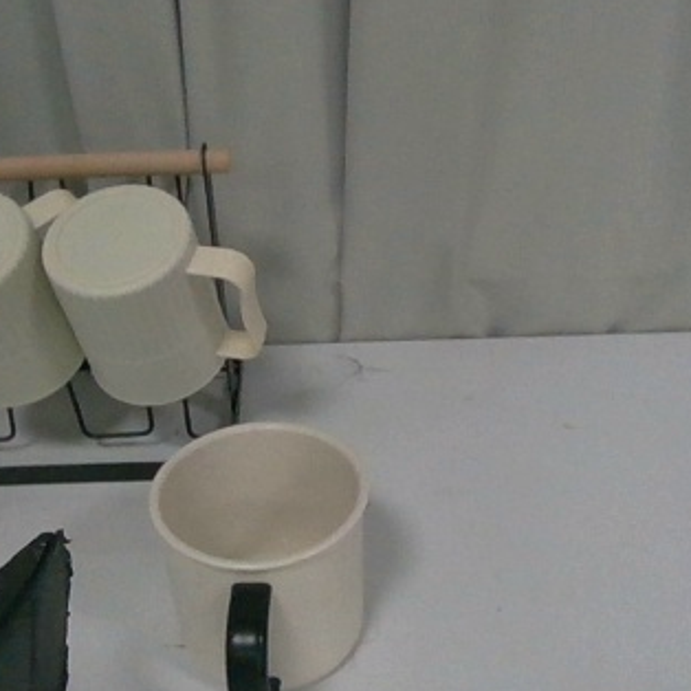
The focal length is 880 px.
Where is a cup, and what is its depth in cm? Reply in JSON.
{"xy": [258, 505], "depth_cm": 44.0}
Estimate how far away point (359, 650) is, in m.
0.409
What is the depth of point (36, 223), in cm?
44.1
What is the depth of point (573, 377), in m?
0.597
